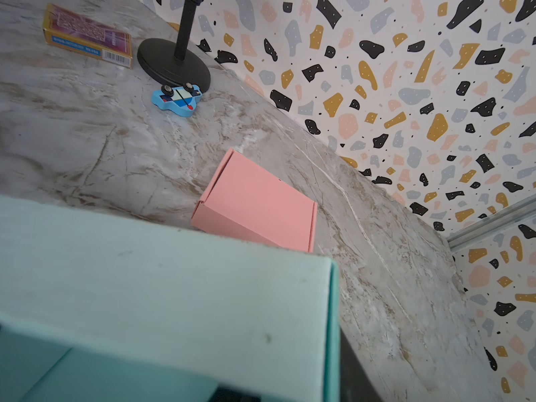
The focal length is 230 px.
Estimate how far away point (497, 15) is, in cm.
39.9
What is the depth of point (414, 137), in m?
0.557
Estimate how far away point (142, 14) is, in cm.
42.9
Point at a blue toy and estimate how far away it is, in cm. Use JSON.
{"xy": [178, 99], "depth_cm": 34.0}
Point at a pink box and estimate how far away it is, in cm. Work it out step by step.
Location: (249, 207)
Endpoints: (208, 184), (313, 243)
Apparent span = sqrt((313 - 208)^2 + (243 - 184)^2) = 120 px
Physical span: about 15.1 cm
Distance from the camera = focal length * physical span / apparent span = 230 * 15.1 / 120 = 28.9 cm
